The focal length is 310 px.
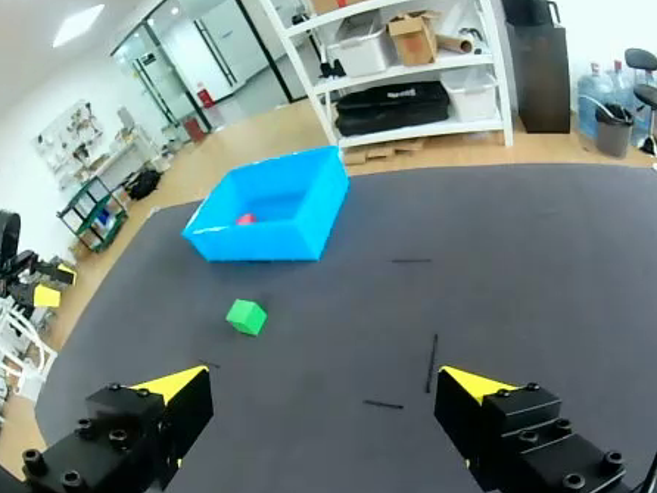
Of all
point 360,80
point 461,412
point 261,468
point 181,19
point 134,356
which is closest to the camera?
point 461,412

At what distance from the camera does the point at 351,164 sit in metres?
2.01

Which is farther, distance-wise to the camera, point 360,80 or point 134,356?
point 360,80

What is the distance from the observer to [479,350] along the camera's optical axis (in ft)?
0.80

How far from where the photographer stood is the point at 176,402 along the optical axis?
80 millimetres

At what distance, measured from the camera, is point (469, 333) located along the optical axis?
25.9 centimetres

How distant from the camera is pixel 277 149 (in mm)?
2590

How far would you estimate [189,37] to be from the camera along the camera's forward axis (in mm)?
3077

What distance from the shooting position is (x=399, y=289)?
1.068 ft

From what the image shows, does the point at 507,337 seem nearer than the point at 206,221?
Yes

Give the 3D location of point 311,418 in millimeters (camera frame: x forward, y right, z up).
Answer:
(259, -16, -160)

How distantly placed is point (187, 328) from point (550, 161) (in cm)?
178.1

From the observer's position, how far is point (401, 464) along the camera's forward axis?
0.658 feet

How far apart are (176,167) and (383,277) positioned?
4.02m

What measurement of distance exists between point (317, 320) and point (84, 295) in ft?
10.77

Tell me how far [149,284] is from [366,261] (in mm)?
437

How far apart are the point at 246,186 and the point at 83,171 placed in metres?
4.22

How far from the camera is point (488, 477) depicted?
2.58 inches

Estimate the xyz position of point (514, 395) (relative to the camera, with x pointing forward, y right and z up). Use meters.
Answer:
(0.078, 0.059, -0.046)

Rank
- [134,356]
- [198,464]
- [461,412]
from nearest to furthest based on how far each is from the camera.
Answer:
[461,412], [198,464], [134,356]

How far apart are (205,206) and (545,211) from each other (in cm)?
50.1

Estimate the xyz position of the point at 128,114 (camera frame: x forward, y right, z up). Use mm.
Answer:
(3390, -2750, 1877)

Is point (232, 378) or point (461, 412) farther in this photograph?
point (232, 378)
